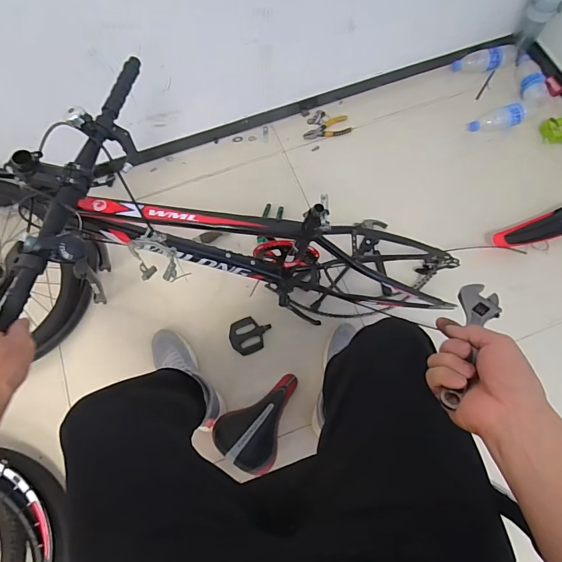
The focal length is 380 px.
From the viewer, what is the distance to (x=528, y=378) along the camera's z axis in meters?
0.343

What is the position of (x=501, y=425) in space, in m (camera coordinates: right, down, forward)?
(0.192, 0.125, 0.328)

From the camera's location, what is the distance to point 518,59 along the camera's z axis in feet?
4.052

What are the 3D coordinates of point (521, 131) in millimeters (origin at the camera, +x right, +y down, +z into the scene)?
(742, -462, 1165)

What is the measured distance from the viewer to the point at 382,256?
1043 millimetres

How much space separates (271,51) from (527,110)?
79.7 cm

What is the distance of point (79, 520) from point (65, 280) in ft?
2.390

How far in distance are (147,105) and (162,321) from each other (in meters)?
0.614

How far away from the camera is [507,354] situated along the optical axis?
355mm

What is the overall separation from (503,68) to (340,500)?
54.49 inches

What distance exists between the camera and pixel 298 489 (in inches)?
18.44

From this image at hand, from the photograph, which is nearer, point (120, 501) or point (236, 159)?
point (120, 501)

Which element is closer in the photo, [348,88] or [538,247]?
[538,247]

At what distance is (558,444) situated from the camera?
30.0cm

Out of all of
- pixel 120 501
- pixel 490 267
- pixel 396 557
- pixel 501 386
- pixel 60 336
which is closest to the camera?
pixel 501 386

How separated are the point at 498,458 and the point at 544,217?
964 mm

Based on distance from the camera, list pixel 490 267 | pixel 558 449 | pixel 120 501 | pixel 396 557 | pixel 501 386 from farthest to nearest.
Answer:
pixel 490 267, pixel 120 501, pixel 396 557, pixel 501 386, pixel 558 449

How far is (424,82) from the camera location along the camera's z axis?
1282mm

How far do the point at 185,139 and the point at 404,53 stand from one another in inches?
29.51

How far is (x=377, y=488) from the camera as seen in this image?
435 mm

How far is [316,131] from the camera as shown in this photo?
3.958 feet

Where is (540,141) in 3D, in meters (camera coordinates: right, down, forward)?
(0.790, -0.423, 1.148)

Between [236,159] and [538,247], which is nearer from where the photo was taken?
[538,247]
